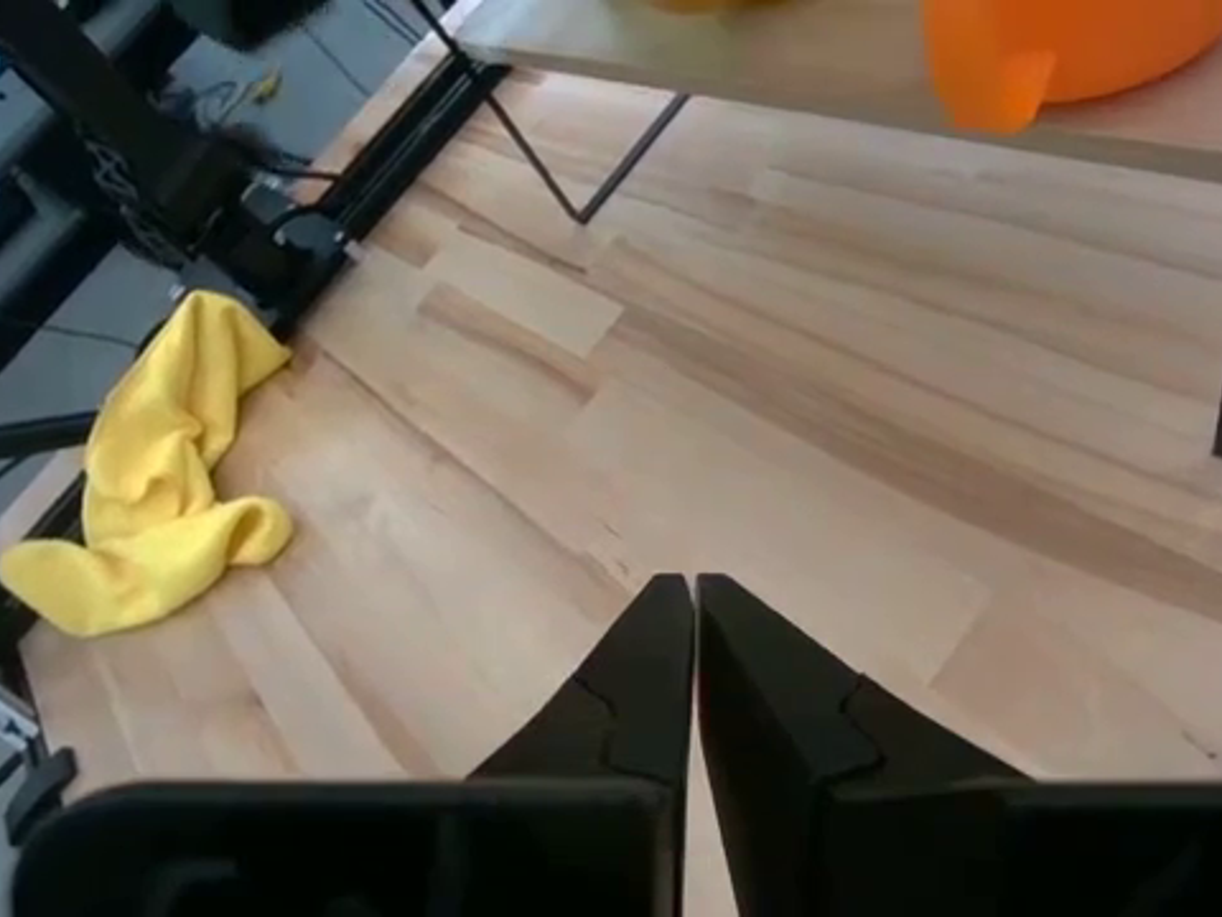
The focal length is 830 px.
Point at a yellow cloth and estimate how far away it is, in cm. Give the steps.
Location: (166, 536)
Opposite edges: (86, 636), (281, 344)
Size in pixels = sqrt((281 - 86)**2 + (636 - 344)**2) = 351 px
Physical size ~ 25.6 cm
Distance from the camera = focal length * physical size / size in pixels = 830 * 25.6 / 351 = 60.5 cm
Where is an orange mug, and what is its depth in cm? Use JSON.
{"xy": [1022, 52], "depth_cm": 21.2}
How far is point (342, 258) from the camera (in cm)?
68.9
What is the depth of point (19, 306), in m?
0.923
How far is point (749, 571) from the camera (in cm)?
38.3
